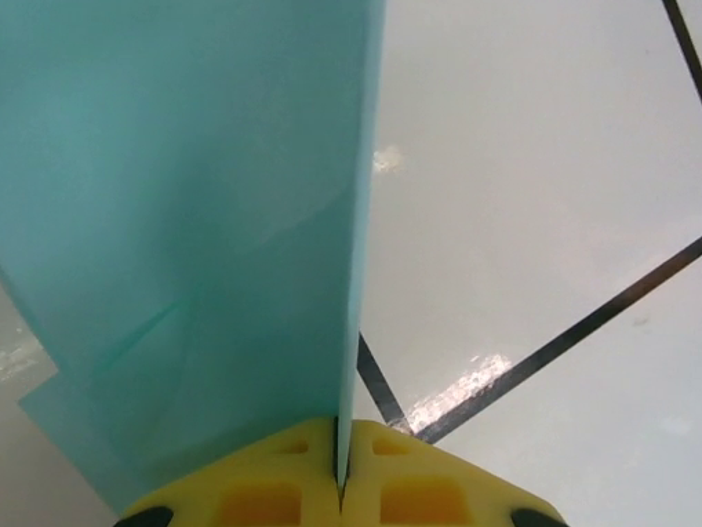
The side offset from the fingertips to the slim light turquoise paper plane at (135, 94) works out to 0.03 m left.
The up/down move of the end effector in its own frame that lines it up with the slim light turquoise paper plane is 0.05 m up.
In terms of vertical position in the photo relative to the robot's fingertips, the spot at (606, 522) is further down.
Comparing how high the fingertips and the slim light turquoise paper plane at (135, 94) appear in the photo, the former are lower.
